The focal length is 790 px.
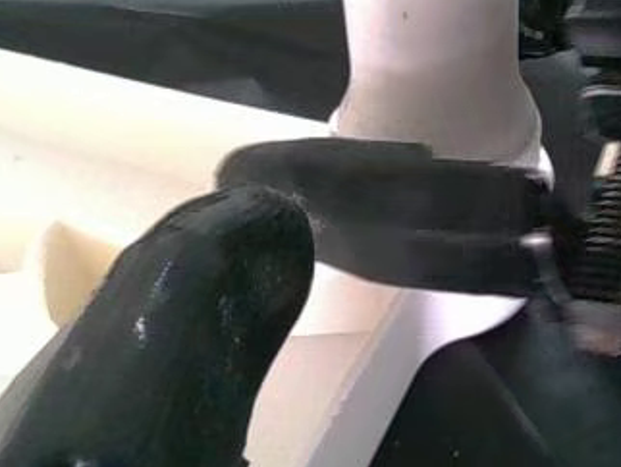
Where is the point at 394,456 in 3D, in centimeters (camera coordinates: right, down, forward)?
(2.1, 5.5, 19.6)

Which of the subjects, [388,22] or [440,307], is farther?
[440,307]

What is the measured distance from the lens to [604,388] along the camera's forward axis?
0.20 metres

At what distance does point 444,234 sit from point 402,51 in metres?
0.04

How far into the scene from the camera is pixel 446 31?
0.15 meters

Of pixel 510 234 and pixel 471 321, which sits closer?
pixel 510 234

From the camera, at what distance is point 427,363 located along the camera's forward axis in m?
0.21

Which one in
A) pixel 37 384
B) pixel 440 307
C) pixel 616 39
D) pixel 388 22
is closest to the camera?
pixel 37 384

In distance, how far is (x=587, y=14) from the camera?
0.374 feet

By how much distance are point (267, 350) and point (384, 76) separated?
0.09 meters

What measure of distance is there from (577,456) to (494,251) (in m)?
0.08

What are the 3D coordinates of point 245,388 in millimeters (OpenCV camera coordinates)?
(-6, 15, 80)

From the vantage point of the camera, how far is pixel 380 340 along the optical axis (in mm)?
183

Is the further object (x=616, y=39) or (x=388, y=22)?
(x=388, y=22)

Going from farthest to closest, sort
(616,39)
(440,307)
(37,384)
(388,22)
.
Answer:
(440,307)
(388,22)
(616,39)
(37,384)

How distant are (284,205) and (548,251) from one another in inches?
2.05

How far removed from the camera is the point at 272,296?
0.09 m

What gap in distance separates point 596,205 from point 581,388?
0.09 m

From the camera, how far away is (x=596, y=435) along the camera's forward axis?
188 millimetres

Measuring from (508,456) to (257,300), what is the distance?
0.420ft

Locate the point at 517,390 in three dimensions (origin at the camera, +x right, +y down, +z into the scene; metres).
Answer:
(0.054, 0.041, 0.202)

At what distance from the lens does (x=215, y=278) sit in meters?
0.08

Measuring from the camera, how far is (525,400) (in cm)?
19.9
